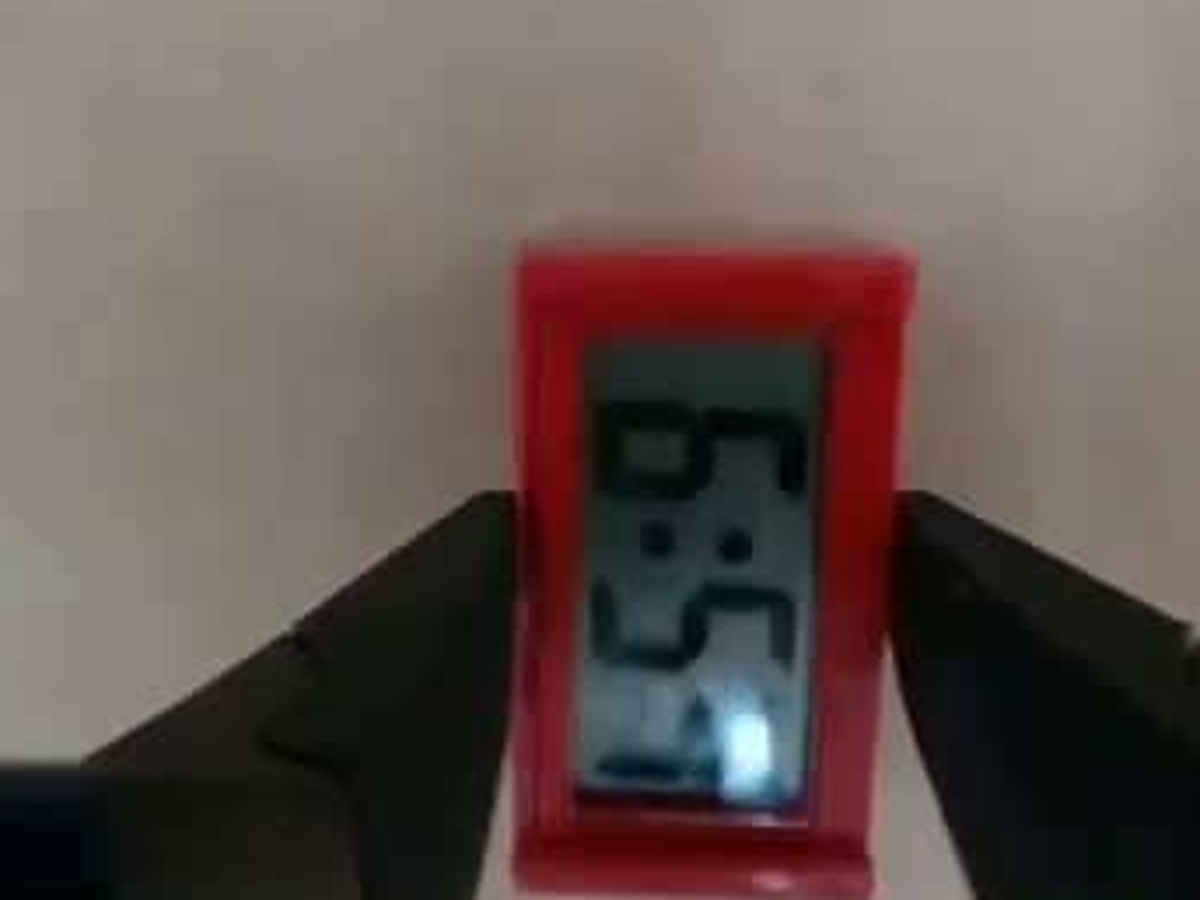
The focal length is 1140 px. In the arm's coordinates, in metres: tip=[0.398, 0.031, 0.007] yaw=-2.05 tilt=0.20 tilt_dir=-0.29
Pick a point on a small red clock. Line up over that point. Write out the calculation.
Small red clock: pixel (711, 555)
Where the gripper would land: (699, 532)
Error right in the picture ≈ 0.001 m
Error up in the picture ≈ 0.000 m
Picture right, in the arm's axes = (cos(yaw), sin(yaw)) = (cos(-2.05), sin(-2.05)) = (-0.461, -0.887)
Picture up, in the arm's axes = (-sin(yaw), cos(yaw)) = (0.887, -0.461)
Move = error right × picture right + error up × picture up = 0.001 × (-0.461, -0.887) + 0.000 × (0.887, -0.461) = (0.000, -0.001) m
Target = tip + move = (0.398, 0.031) + (0.000, -0.001) = (0.398, 0.030) m
Distance to move = √(0.000² + (-0.001)²) = 0.001 m
Lined up before moving (within 0.02 m)? 0.001 < 0.02, so yes
